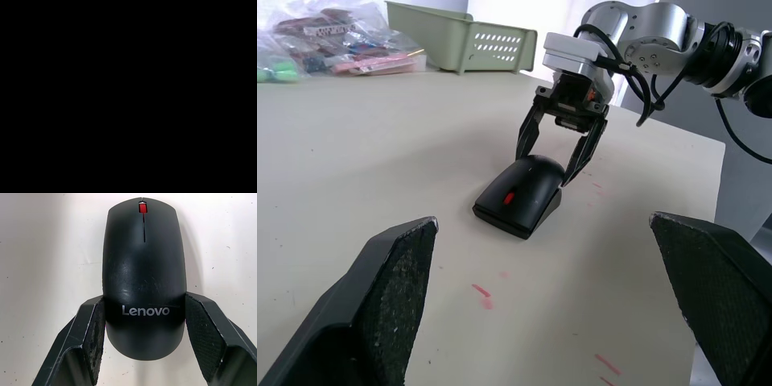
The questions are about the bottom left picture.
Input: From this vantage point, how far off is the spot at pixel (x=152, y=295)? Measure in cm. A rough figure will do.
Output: Looks like 8cm.
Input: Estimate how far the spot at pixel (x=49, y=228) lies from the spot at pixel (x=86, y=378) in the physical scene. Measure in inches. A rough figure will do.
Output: roughly 5in
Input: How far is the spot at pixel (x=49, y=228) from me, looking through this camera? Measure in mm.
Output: Looks like 136mm.
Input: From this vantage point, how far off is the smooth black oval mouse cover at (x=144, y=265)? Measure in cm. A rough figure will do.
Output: I'd estimate 9cm.
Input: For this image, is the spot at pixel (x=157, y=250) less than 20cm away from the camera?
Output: Yes.
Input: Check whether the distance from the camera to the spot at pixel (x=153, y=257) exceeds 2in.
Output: Yes.
